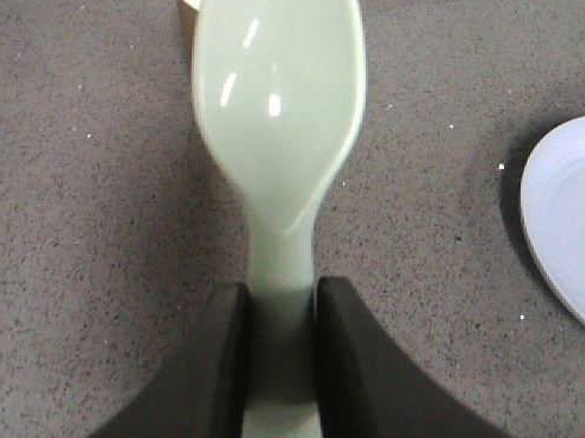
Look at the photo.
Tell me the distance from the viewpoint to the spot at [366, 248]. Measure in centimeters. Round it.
approximately 46 centimeters
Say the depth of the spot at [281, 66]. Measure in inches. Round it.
approximately 5 inches
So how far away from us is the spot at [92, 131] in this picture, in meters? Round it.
approximately 0.47 meters
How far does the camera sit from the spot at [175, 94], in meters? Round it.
approximately 0.50 meters
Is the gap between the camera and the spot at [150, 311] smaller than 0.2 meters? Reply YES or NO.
NO
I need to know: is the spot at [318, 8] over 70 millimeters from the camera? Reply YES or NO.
YES
